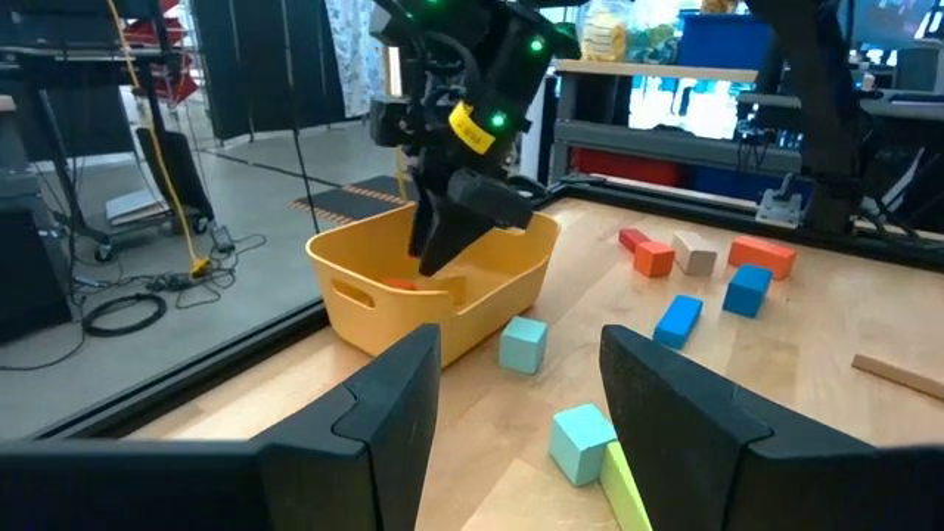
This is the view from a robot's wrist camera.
> Is the gripper's horizontal pixel coordinate smaller or larger than the light-blue cube near (581, 428)'s, when x is measured from the right edge of the camera image?
larger
> From the camera's perspective, should a hand pushing the light-blue cube near (581, 428) sideways away from the gripper start on its right or left side?
left
